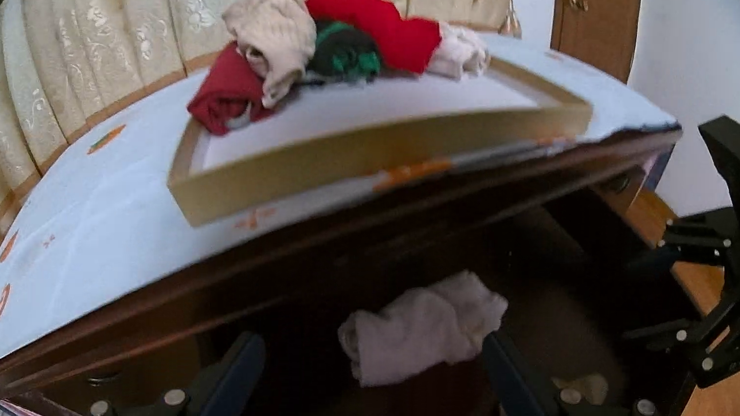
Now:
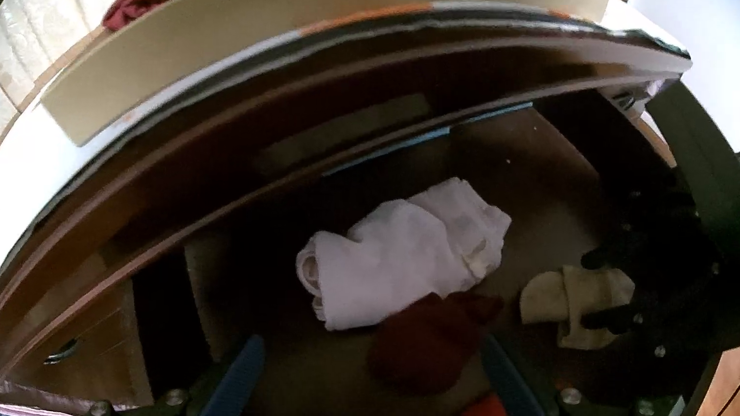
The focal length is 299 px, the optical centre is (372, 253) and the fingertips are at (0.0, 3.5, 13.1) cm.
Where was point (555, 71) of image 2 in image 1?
[547, 182]
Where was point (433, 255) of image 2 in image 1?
[444, 332]
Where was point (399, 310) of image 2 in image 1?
[417, 373]
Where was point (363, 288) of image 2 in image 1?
[391, 355]
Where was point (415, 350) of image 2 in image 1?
[428, 403]
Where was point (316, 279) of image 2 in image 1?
[355, 346]
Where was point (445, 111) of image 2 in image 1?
[458, 227]
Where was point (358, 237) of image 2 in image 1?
[388, 316]
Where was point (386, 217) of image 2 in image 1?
[409, 301]
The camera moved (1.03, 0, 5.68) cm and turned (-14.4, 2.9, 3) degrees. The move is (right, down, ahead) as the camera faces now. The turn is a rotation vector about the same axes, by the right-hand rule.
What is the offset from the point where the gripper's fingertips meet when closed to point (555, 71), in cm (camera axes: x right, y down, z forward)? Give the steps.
In image 1: (547, 182)
Lens distortion: too large to triangulate
Depth by eye ~ 12.1 cm
Right of the camera ~ 10.2 cm
Down from the camera ~ -10.2 cm
From the fingertips = (right, down, depth) - fingertips = (10.2, -10.2, 12.1) - (0.0, 3.5, 13.1) = (10.2, -13.7, -1.0) cm
Between the fingers? no
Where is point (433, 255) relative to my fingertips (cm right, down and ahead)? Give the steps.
In image 1: (444, 332)
Lens distortion: small
Without the rotation = (444, 332) rotated by (14.4, -2.9, -3) degrees = (428, 251)
Disparity in x = 428 - 433 = -5 px, too small to triangulate
Depth by eye ~ 17.7 cm
Right of the camera = (x - centre x) * depth / focal length = (433 - 372) * 17.7 / 299 = 3.6 cm
Down from the camera = (y - centre y) * depth / focal length = (255 - 253) * 17.7 / 299 = 0.1 cm
From the fingertips = (right, down, depth) - fingertips = (3.6, 0.1, 17.7) - (0.0, 3.5, 13.1) = (3.6, -3.4, 4.6) cm
Between the fingers? no
